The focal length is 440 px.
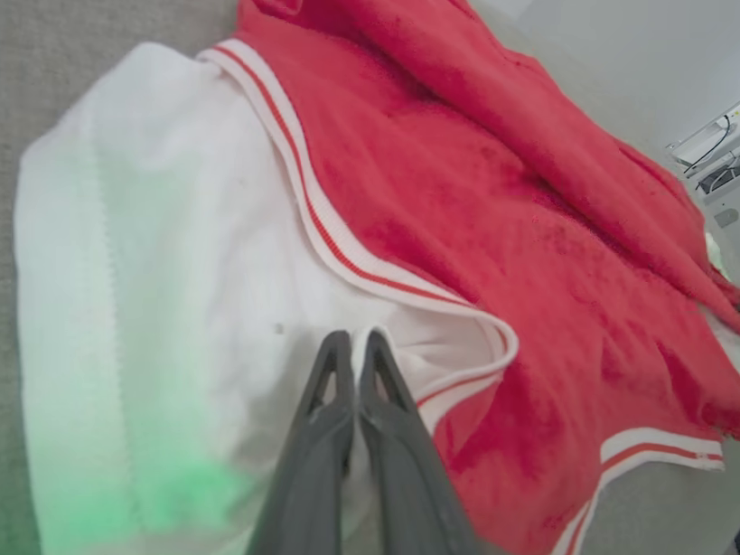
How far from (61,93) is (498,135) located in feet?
0.562

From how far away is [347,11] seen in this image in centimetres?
17.7

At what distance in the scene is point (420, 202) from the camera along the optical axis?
0.169 meters

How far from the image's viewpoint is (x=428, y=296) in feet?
0.477

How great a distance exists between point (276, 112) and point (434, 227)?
6.9cm

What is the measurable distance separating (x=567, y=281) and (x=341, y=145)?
0.121 meters

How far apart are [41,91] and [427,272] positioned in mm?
134

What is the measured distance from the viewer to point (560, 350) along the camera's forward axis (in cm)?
17.6

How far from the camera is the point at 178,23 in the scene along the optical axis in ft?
0.548

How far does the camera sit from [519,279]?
185 millimetres

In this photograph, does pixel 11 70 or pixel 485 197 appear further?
pixel 485 197

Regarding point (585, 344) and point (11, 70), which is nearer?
point (11, 70)

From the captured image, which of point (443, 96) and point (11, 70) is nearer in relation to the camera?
point (11, 70)

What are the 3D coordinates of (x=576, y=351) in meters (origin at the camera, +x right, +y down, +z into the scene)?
(0.082, 0.029, 0.180)

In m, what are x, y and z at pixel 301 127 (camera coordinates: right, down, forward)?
(-0.024, -0.051, 0.151)

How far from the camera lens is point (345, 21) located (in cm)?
18.2

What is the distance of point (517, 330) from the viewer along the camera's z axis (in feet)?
0.547

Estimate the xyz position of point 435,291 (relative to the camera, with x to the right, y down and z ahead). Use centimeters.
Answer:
(2.1, 0.5, 14.9)

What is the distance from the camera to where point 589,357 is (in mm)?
182

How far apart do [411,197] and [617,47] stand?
0.838 metres

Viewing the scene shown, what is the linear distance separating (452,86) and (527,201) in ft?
0.209
